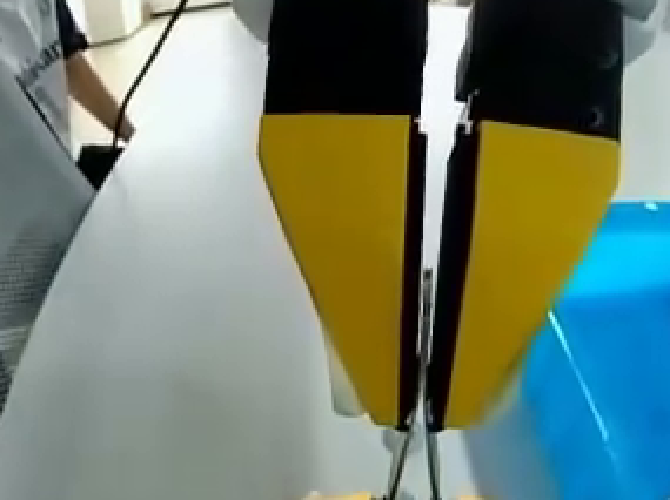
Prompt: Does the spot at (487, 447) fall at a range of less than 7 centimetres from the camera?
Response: no

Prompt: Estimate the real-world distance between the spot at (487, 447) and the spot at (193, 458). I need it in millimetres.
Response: 110

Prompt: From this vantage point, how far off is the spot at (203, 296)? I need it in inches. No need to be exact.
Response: 9

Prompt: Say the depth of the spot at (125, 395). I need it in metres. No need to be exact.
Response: 0.19

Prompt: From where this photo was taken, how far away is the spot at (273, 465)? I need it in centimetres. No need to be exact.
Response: 17

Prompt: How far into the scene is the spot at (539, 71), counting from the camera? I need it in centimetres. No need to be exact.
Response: 6

